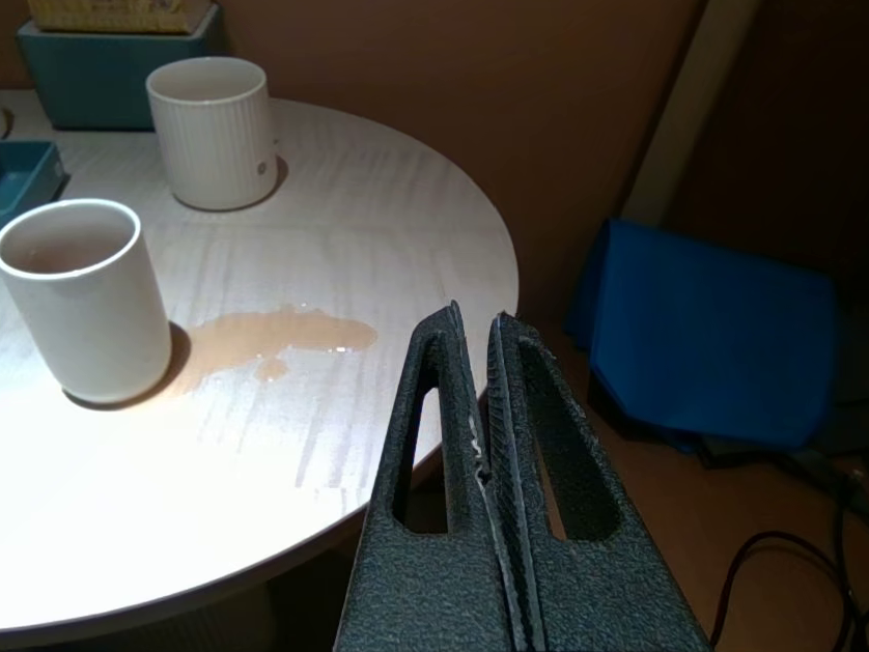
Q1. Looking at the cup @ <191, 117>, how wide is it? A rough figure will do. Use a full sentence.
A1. Measured across, the cup @ <191, 117> comes to 9 centimeters.

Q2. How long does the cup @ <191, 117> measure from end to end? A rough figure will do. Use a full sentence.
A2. In the real world, the longest dimension of the cup @ <191, 117> is about 13 centimeters.

